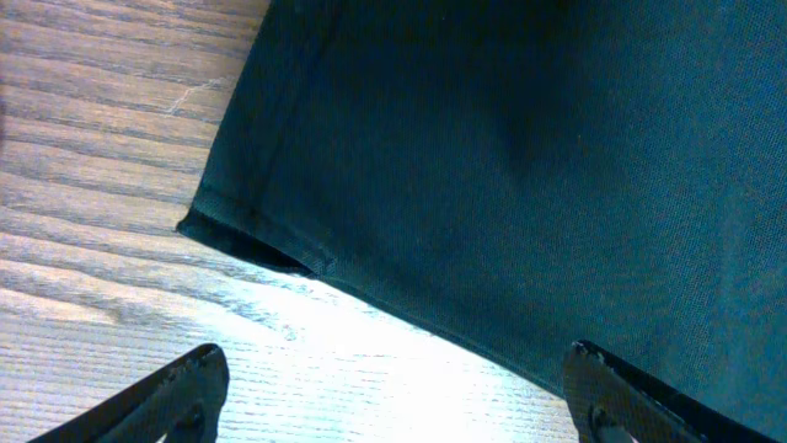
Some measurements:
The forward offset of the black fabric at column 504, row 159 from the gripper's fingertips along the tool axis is 0.06 m.
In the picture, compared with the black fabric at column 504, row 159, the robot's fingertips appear lower.
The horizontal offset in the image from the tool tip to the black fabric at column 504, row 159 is 0.04 m to the right.
